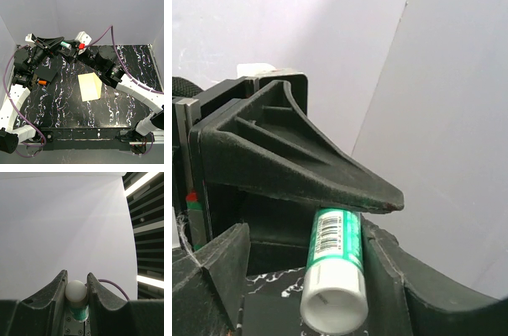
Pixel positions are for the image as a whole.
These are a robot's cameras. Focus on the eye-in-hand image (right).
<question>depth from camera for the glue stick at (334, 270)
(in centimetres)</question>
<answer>The glue stick at (334, 270) sits about 11.0 cm away.</answer>
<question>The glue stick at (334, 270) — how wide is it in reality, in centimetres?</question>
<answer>Probably around 1.8 cm.</answer>
